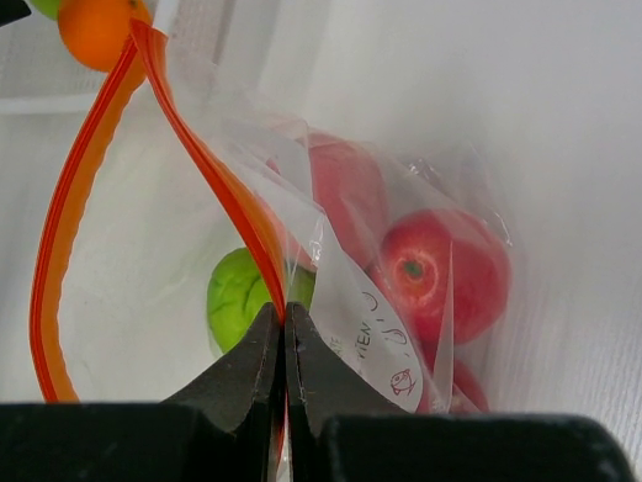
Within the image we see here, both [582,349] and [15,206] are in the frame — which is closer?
[582,349]

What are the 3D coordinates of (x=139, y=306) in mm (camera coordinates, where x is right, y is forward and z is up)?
(-158, 412, -57)

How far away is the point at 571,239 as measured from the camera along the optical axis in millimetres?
295

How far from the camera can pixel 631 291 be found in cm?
27.9

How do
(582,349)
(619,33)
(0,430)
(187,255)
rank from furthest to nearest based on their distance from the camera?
(187,255)
(619,33)
(582,349)
(0,430)

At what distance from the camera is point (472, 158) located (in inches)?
12.82

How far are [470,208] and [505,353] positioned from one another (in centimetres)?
9.3

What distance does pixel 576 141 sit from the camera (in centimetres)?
30.4

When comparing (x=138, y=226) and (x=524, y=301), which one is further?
(x=138, y=226)

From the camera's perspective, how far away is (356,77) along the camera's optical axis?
369 millimetres

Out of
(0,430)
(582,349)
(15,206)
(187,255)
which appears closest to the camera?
(0,430)

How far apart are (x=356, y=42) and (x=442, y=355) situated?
244 mm

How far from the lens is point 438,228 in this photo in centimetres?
27.0

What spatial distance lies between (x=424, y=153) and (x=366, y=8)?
131 mm

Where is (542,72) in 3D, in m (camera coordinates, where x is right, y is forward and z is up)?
(0.143, 0.318, 0.109)

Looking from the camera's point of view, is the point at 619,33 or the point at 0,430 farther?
the point at 619,33

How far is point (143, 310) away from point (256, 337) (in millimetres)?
333

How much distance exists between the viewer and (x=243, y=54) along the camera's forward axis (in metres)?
0.41

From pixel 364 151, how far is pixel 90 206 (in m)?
0.28

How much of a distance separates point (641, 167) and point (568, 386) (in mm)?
134

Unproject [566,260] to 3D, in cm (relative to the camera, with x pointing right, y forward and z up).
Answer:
(14.6, 29.4, -1.2)

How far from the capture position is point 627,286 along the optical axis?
280 mm

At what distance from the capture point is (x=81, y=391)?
423mm
